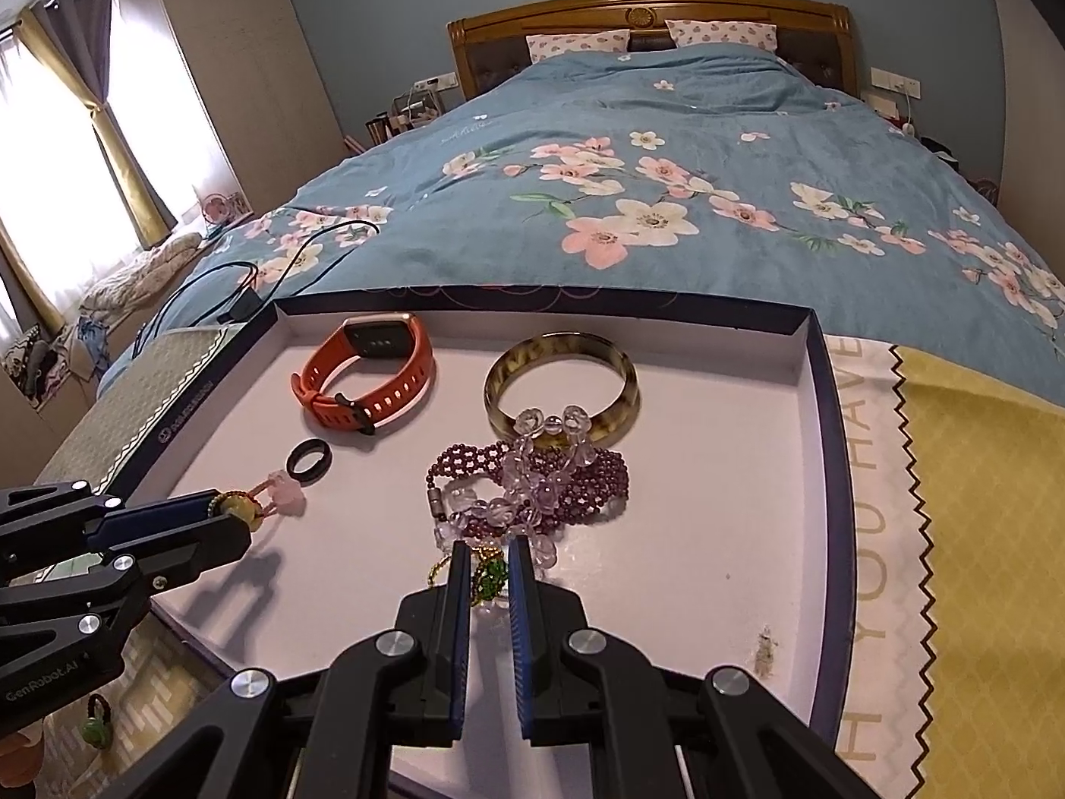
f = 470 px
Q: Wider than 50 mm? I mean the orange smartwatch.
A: yes
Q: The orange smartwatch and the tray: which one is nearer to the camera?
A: tray
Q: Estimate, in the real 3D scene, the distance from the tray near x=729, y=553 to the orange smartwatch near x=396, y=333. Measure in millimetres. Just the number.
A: 174
